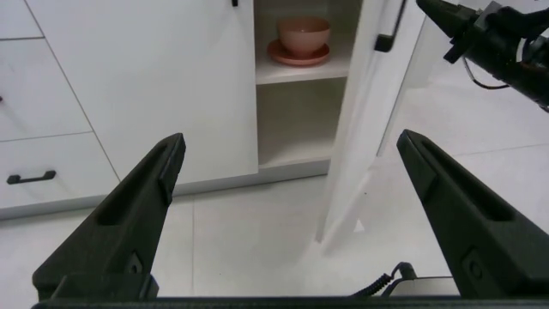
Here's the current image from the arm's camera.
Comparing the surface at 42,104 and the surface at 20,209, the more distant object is the surface at 20,209.
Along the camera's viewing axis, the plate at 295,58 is 722 millimetres out.
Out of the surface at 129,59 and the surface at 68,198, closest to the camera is the surface at 129,59.
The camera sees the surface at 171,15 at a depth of 533 millimetres.
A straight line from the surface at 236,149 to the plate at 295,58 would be 286 millimetres long.
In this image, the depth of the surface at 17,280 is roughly 727 millimetres.
